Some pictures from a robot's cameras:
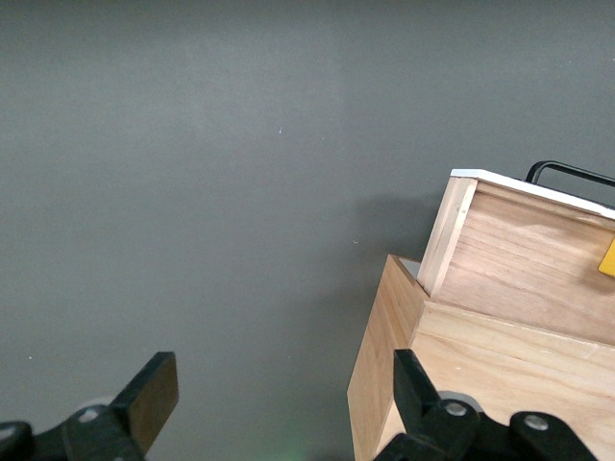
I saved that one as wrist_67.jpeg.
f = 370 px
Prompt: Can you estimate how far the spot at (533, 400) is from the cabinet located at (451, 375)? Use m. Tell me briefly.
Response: Roughly 0.096 meters.

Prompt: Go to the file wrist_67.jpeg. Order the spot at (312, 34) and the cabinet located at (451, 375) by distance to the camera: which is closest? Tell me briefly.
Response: The cabinet located at (451, 375) is nearer the lens.

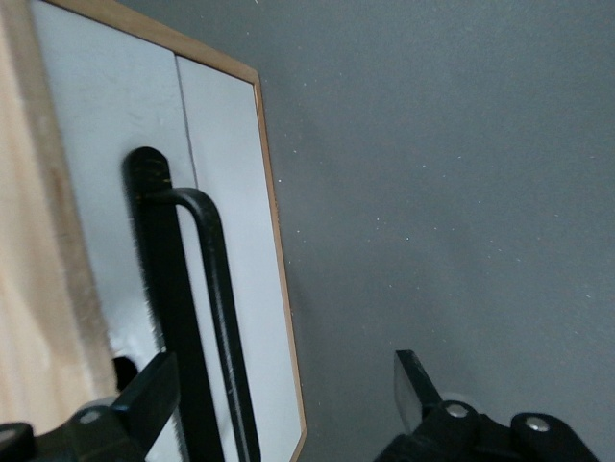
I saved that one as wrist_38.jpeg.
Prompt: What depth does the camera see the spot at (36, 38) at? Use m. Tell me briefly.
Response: About 0.129 meters from the camera.

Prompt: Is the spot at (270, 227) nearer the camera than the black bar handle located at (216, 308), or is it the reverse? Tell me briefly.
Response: The black bar handle located at (216, 308), I think.

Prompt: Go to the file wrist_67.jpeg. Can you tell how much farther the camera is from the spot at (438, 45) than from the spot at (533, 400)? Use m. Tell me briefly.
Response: Around 0.121 meters deeper.

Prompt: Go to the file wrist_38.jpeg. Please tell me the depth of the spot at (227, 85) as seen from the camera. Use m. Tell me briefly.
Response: Somewhere near 0.265 meters.

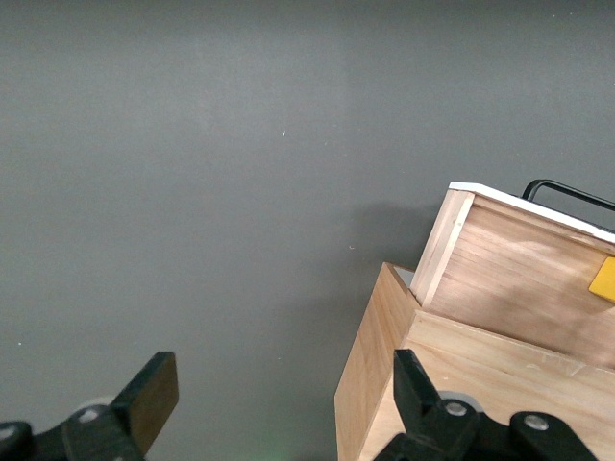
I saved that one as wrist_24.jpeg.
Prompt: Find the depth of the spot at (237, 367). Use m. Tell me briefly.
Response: It's about 0.648 meters away.

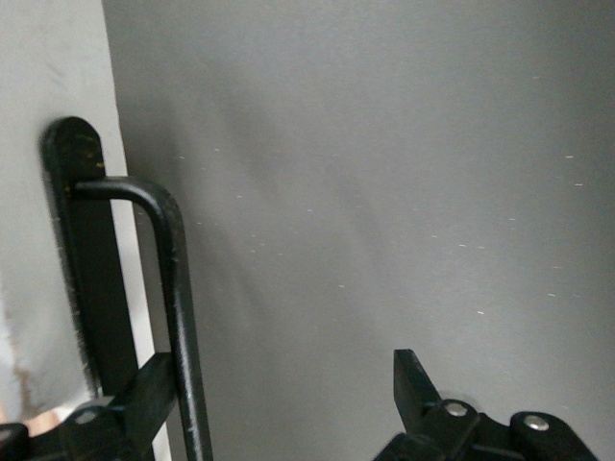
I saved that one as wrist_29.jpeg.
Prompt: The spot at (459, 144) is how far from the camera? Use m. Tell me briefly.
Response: Roughly 0.275 meters from the viewpoint.

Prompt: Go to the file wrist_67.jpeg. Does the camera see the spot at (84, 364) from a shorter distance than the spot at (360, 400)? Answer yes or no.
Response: No.

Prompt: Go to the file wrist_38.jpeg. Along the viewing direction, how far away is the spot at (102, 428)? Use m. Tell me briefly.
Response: 0.100 meters.

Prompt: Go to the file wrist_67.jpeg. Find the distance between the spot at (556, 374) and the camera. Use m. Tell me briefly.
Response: It's roughly 0.400 meters from the lens.

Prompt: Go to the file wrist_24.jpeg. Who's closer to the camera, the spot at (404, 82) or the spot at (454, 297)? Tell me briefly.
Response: That would be the spot at (454, 297).

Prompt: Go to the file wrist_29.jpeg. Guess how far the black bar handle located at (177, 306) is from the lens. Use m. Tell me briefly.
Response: The black bar handle located at (177, 306) sits about 0.137 meters away.

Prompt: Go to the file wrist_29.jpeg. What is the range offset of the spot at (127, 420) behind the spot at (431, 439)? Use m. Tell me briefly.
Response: It's 0.024 meters deeper.

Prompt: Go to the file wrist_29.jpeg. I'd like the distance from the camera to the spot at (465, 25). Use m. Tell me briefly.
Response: 0.254 meters.

